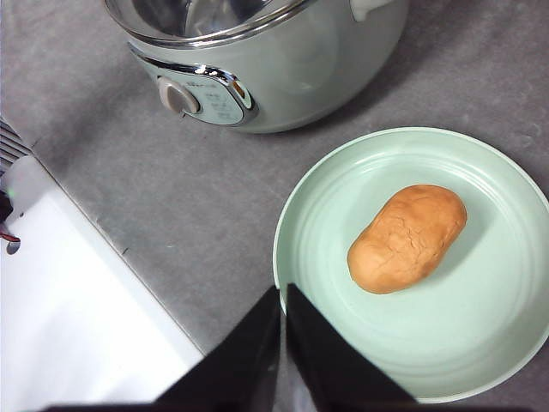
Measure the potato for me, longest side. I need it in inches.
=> 3.5
